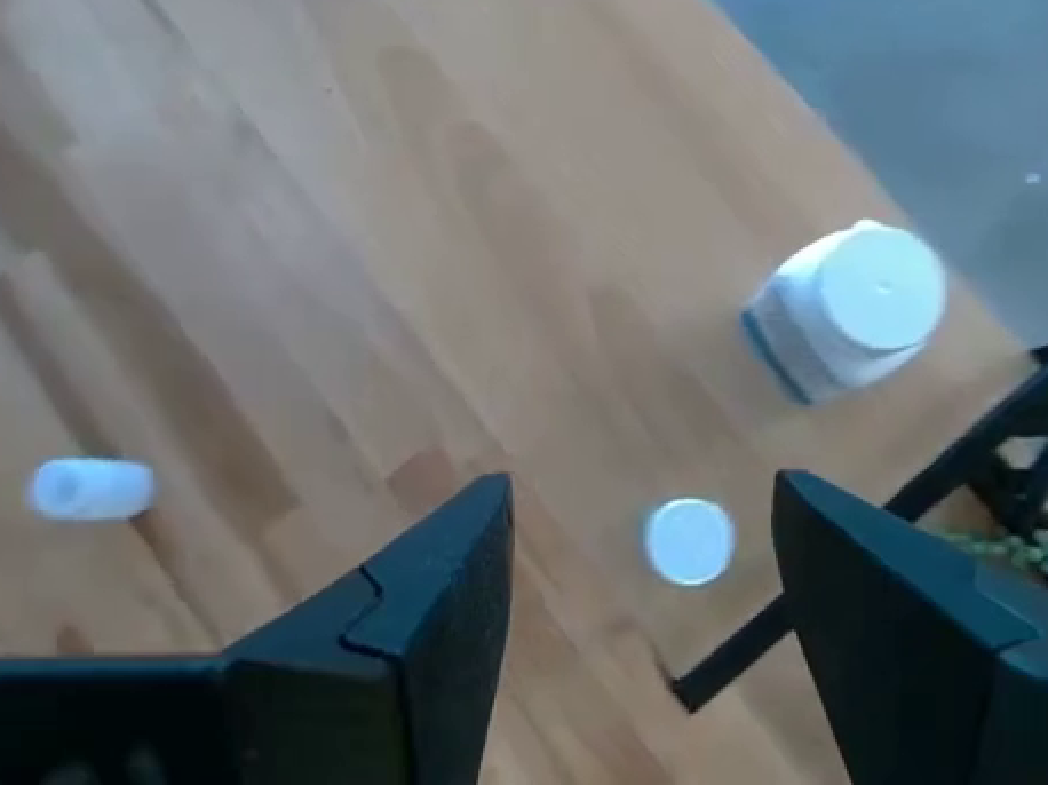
Camera-to-smaller cap at <689, 541> range? Round it. Tell me briefly.
Answer: 0.23 metres.
Edge to edge, how wide is the smaller cap at <689, 541>? Round it. Tell me briefly.
Answer: Around 0.03 metres across.
